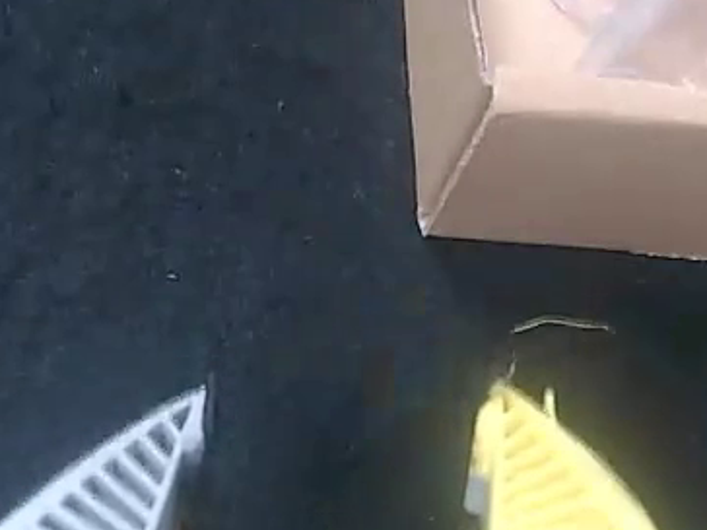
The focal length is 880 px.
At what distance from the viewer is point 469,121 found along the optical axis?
0.539 feet

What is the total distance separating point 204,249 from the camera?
19.2cm

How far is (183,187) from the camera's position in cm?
19.8

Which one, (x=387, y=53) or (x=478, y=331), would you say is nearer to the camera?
(x=478, y=331)

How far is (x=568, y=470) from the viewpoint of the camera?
0.112m

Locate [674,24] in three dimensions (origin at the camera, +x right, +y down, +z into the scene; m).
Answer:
(0.086, -0.065, 0.247)

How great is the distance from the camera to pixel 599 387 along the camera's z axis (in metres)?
0.195

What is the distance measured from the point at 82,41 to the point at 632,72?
13.9 centimetres

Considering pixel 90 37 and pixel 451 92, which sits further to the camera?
pixel 90 37

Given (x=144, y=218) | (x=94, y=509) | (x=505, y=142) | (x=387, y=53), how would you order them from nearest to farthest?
1. (x=94, y=509)
2. (x=505, y=142)
3. (x=144, y=218)
4. (x=387, y=53)

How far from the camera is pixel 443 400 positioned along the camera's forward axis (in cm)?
18.7

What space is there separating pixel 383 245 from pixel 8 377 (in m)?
0.085

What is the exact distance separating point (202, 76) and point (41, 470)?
0.326ft

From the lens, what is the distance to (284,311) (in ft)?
0.621

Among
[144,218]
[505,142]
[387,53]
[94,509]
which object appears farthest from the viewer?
[387,53]

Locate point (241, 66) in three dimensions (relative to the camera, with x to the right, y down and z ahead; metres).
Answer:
(-0.027, -0.048, 0.215)

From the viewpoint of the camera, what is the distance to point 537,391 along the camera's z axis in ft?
0.628

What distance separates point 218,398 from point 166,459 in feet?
0.218

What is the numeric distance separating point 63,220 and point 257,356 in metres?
0.052

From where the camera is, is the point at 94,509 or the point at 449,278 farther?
the point at 449,278

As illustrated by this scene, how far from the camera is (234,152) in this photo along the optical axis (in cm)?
20.4

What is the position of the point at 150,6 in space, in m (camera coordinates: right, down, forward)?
(-0.050, -0.064, 0.219)

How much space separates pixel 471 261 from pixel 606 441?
1.91 inches
